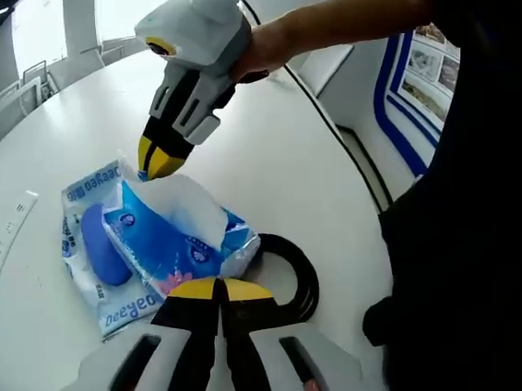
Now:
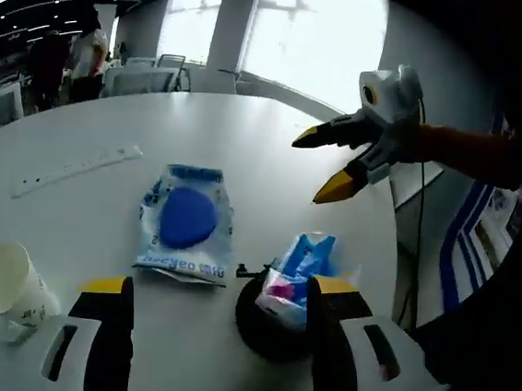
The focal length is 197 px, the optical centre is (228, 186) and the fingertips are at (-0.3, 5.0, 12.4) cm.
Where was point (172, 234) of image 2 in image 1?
[110, 272]
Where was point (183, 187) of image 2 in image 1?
[89, 207]
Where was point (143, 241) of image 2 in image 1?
[90, 301]
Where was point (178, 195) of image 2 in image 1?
[88, 220]
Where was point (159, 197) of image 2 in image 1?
[74, 237]
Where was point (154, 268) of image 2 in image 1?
[121, 329]
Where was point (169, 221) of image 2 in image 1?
[98, 259]
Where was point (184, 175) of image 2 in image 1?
[84, 192]
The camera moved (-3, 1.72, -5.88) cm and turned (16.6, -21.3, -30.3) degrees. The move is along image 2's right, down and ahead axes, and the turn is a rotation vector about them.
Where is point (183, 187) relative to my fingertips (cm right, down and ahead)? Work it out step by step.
In image 1: (89, 207)
Lens distortion: too large to triangulate
Depth by eye ≈ 31.2 cm
Right of the camera ≈ -7.4 cm
Down from the camera ≈ 0.2 cm
From the fingertips = (right, down, depth) - fingertips = (-7.4, 0.2, 31.2) - (-0.3, 5.0, 12.4) = (-7.1, -4.8, 18.8) cm
Between the fingers? no
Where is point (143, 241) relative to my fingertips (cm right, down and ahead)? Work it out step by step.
In image 1: (90, 301)
Lens distortion: large, but it has little effect on this depth
Without the rotation = (90, 301) rotated by (-16.6, 21.3, 30.3) degrees = (118, 284)
Shift in y = 284 - 241 = 43 px
Pixels from centre = 284 - 186 = 98 px
Depth = (focal length × move down - pixels from centre × move ahead) / shift = (197 × 1.72 - 98 × (-5.88)) / 43 = (338.84 - (-576.24)) / 43 = 915.08 / 43 = 21.3 cm
Right of the camera ≈ -10.2 cm
Down from the camera ≈ 6.5 cm
From the fingertips = (right, down, depth) - fingertips = (-10.2, 6.5, 21.3) - (-0.3, 5.0, 12.4) = (-9.9, 1.5, 8.9) cm
Between the fingers? no
